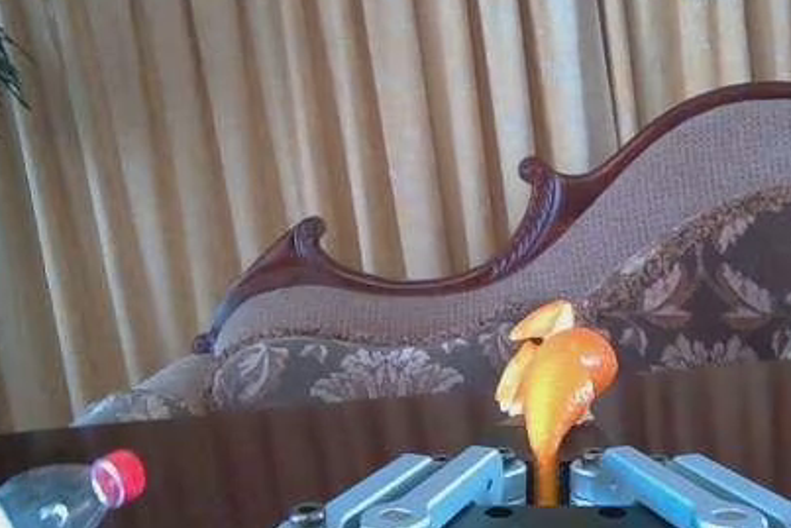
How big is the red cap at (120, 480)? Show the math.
Real size ~ 3.2 cm
Opposite edges: (108, 454), (130, 500)
Apparent size = sqrt((130 - 108)**2 + (500 - 454)**2) = 51 px
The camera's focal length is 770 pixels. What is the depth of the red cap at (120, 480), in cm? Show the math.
Distance = focal length * real size / apparent size = 770 * 3.2 / 51 = 48.3 cm
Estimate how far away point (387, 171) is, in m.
2.39
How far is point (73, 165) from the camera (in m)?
2.44
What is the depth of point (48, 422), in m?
2.53
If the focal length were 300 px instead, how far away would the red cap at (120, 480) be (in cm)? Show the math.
Distance = focal length * real size / apparent size = 300 * 3.2 / 51 = 18.8 cm
